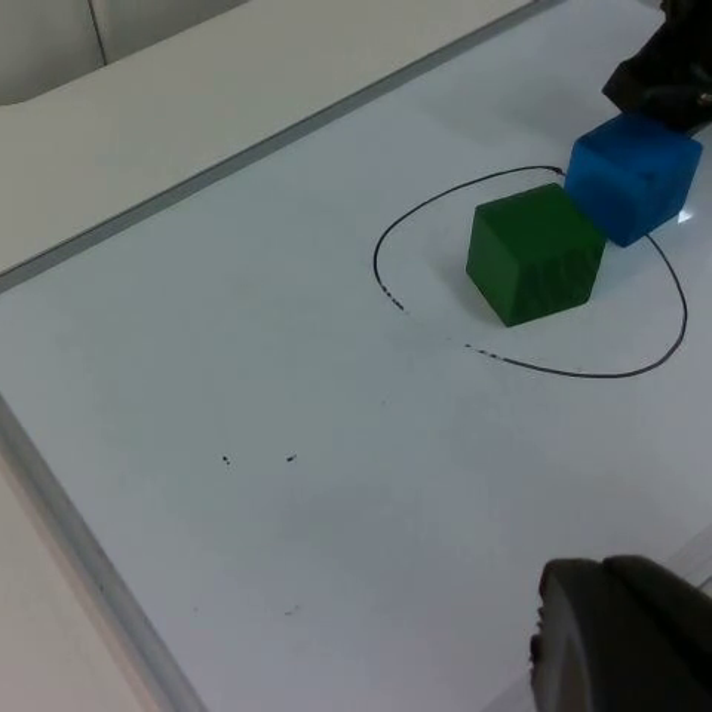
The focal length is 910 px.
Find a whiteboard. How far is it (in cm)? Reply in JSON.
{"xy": [252, 387], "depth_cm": 49.2}
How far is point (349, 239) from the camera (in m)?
0.560
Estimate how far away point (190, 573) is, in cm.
42.3
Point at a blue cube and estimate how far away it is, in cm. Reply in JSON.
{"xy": [635, 175], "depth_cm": 48.6}
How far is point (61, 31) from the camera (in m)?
0.710
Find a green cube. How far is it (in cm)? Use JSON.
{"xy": [536, 251], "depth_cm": 46.4}
